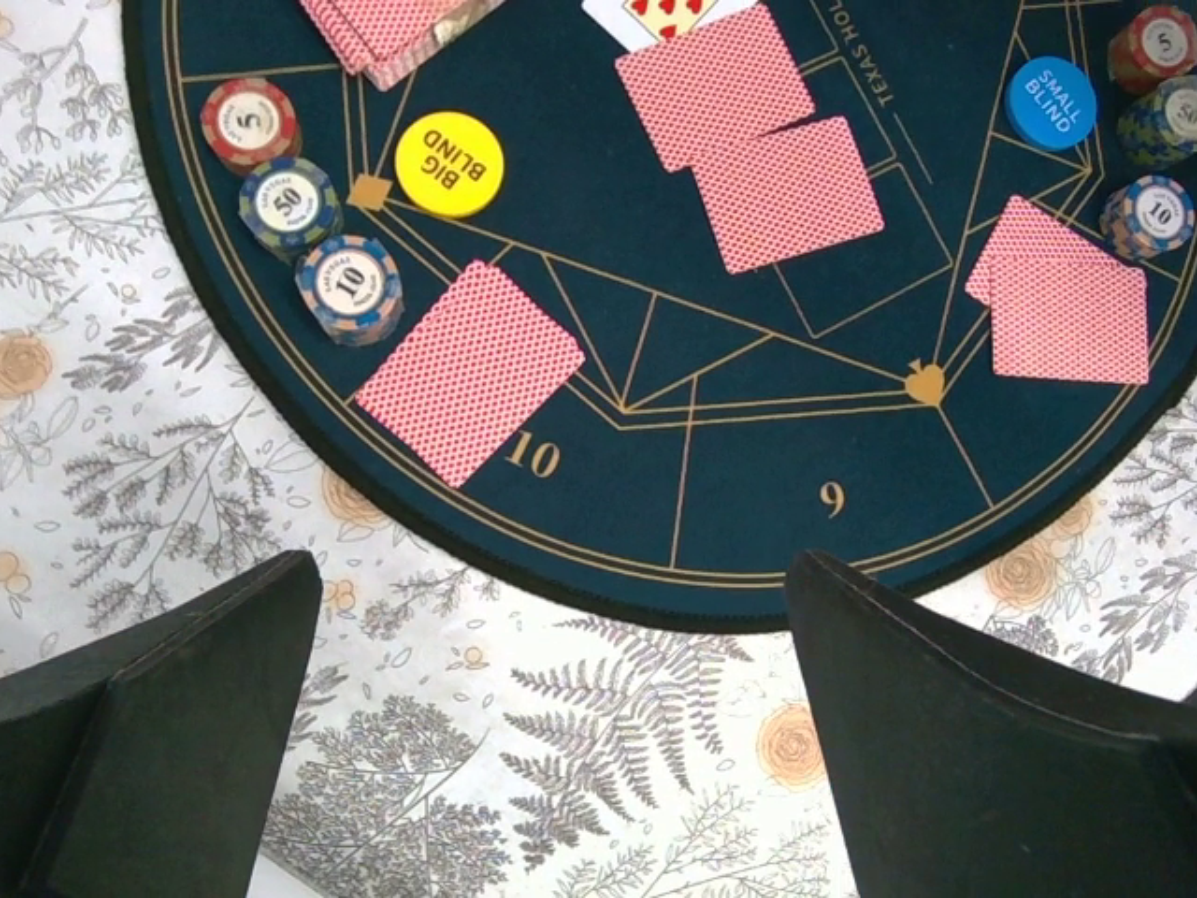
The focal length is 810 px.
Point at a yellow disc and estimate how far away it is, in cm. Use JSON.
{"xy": [446, 150], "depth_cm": 37.7}
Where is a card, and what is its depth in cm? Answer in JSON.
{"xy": [485, 360], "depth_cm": 37.4}
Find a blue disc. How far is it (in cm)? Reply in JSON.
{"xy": [1052, 103], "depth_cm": 42.2}
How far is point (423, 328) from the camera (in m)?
0.37
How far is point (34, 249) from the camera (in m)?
0.36
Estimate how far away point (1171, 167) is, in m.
0.43
